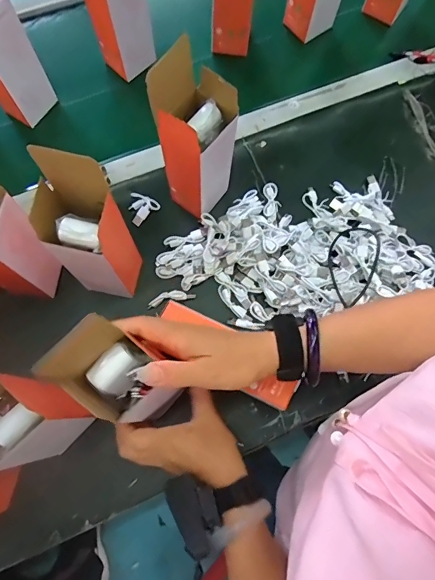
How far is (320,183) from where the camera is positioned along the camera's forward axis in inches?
23.49

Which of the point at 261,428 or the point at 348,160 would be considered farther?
the point at 348,160

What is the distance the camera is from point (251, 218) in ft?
1.855

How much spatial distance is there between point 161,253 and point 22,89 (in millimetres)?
295

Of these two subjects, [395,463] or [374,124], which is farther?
[374,124]

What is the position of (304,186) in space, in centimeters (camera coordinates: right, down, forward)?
(12.8, -15.2, 59.7)

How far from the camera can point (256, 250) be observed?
54.7cm

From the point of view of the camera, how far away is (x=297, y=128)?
61.2cm

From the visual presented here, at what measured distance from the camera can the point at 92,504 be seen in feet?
1.598

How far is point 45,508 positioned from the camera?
18.71 inches

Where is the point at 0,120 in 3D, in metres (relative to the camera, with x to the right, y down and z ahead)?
(-0.325, -0.253, 0.607)

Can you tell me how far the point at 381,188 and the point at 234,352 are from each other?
0.392 meters

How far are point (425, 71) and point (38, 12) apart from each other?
24.72 inches

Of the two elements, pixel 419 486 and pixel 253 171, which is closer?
pixel 419 486

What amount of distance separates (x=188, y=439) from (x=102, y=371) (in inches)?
5.17

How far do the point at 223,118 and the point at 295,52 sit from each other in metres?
0.356

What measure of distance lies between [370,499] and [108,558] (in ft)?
3.534

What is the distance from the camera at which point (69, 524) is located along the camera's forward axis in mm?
471

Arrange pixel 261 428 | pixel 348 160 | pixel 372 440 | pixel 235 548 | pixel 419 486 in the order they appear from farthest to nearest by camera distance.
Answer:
1. pixel 348 160
2. pixel 261 428
3. pixel 235 548
4. pixel 372 440
5. pixel 419 486

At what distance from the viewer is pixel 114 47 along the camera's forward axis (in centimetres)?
57.9

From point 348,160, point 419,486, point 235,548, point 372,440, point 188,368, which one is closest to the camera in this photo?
point 419,486

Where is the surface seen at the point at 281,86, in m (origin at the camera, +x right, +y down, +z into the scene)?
(0.108, -0.342, 0.682)

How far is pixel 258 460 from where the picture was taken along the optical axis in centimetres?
64.8
